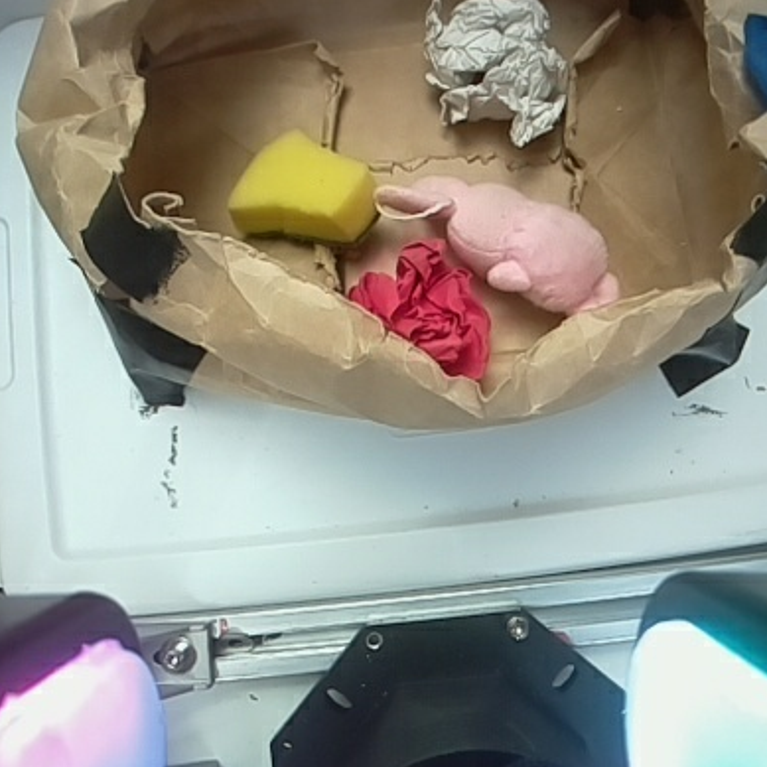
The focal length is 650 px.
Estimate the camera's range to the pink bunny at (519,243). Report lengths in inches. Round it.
10 in
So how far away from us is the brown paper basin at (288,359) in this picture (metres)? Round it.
0.18 m
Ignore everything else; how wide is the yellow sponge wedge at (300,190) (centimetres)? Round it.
4 cm
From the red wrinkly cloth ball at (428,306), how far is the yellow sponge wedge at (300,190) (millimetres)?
69 mm
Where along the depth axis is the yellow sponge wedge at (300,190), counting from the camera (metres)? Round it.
0.26 m
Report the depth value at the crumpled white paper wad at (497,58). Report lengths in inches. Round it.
10 in
